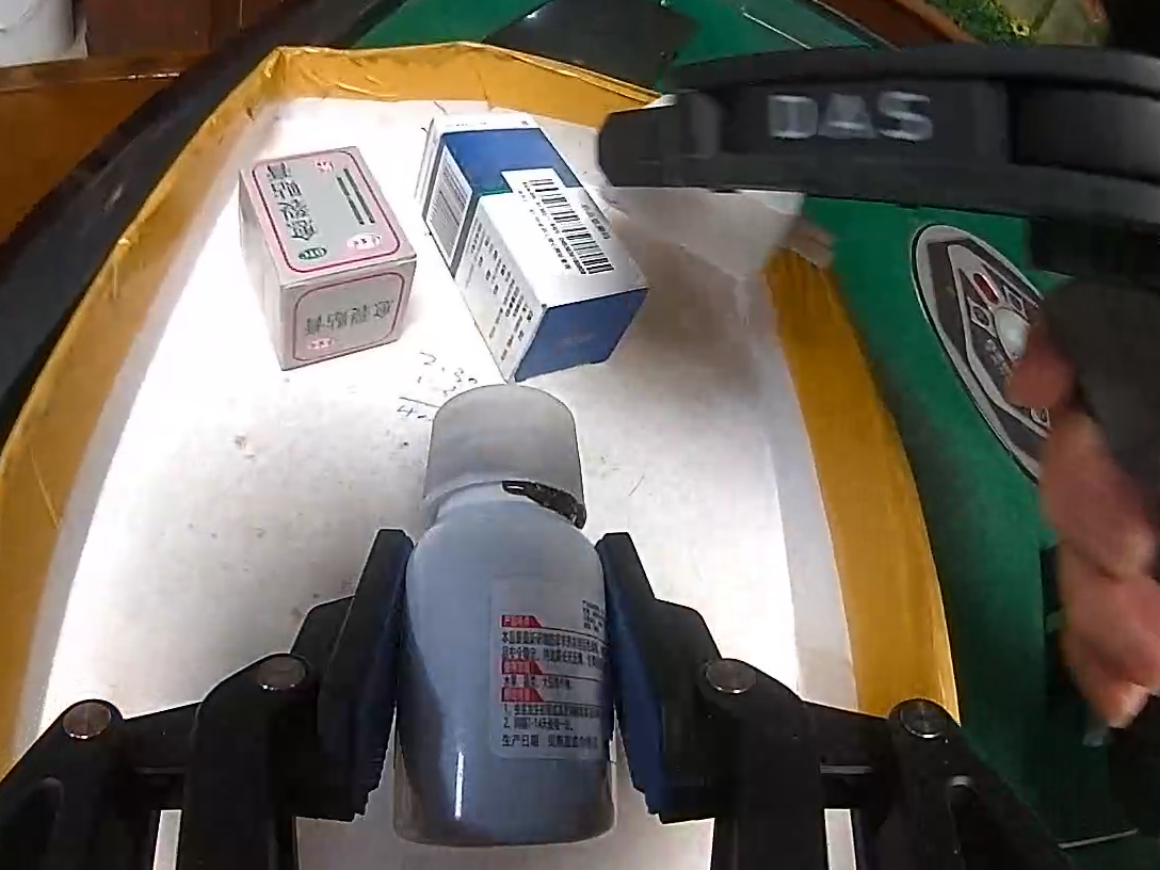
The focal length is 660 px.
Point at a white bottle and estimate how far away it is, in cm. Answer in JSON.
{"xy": [506, 660], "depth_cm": 8.7}
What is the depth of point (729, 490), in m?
0.17
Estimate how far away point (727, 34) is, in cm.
38.2
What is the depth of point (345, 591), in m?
0.13
